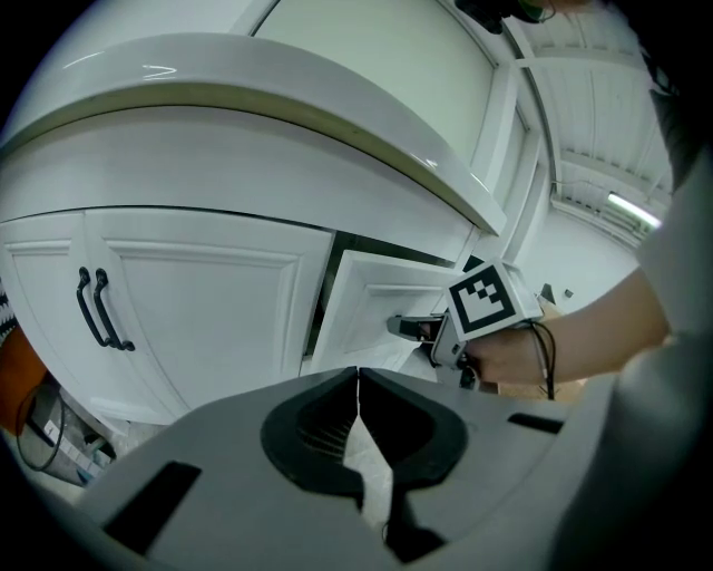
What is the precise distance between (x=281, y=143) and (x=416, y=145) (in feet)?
0.42

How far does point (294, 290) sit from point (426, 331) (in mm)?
176

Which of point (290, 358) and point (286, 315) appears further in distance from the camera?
point (290, 358)

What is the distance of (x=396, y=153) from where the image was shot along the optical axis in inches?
5.50

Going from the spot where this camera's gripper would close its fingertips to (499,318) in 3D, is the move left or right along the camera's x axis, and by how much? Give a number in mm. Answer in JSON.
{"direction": "right", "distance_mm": 121}

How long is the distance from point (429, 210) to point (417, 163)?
9.7 centimetres

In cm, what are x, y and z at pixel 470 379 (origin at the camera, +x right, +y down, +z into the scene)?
(13.5, 11.2, 16.1)

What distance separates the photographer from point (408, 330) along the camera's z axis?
228 mm

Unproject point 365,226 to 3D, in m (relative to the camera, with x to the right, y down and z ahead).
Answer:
(0.012, -0.073, 0.202)

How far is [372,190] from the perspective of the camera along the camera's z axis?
179 millimetres

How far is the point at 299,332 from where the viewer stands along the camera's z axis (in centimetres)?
24.3

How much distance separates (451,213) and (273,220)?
10.87 inches

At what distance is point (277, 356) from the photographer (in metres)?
0.25

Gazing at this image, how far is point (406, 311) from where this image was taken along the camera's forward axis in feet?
0.97

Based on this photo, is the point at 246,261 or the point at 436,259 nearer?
the point at 246,261

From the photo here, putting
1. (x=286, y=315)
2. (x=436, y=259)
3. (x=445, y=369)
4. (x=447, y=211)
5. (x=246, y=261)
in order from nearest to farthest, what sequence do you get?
1. (x=246, y=261)
2. (x=445, y=369)
3. (x=286, y=315)
4. (x=447, y=211)
5. (x=436, y=259)

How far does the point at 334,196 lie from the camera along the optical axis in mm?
166

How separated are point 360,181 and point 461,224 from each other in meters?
0.23

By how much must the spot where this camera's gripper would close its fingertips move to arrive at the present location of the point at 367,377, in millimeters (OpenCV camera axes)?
(-1, 3, -15)

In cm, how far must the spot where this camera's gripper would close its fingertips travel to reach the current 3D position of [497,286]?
13.6

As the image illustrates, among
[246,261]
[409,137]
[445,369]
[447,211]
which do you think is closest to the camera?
[409,137]

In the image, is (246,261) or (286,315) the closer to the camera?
(246,261)

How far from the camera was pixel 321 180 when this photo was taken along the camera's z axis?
0.15 metres

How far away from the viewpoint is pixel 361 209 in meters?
0.19

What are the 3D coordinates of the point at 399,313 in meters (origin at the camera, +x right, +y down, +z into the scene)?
(0.076, 0.051, 0.288)

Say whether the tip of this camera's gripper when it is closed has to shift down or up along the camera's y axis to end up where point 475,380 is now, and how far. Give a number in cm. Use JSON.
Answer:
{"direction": "down", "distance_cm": 5.9}

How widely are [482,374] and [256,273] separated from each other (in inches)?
10.88
